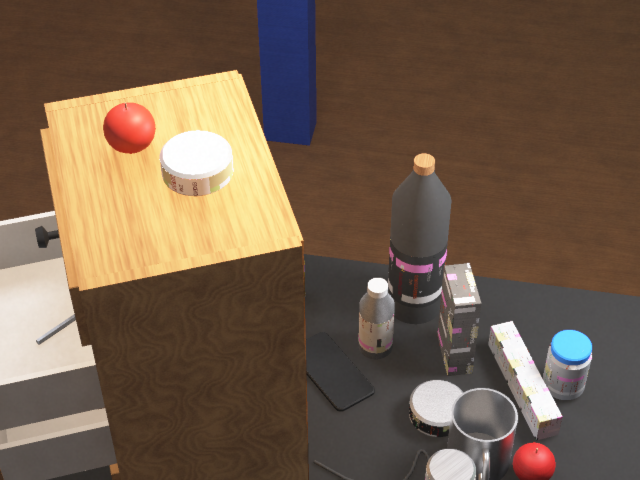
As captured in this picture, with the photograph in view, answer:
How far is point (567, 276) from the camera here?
317.1 cm

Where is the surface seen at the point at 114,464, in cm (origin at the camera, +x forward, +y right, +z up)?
(164.2, -27.4, -29.9)

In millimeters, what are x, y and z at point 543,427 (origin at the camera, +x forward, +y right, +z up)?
(1788, 324, -272)

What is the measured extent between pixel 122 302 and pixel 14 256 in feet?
1.23

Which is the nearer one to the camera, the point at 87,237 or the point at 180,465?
the point at 87,237

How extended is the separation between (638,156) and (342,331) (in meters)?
1.80

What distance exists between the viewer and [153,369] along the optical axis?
1466mm

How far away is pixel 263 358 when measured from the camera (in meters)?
1.51

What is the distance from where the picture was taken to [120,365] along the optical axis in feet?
4.74

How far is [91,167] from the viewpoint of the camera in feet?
4.86

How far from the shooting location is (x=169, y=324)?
1.42 m

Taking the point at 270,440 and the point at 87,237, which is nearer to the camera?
the point at 87,237

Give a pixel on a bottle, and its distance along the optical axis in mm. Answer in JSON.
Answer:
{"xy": [418, 243], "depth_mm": 1835}

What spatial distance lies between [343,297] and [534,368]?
0.34 meters

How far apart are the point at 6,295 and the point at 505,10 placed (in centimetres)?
267.0

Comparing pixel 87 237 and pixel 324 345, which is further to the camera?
pixel 324 345

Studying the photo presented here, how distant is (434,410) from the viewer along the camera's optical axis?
5.922 feet

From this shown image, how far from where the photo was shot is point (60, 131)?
152.7cm
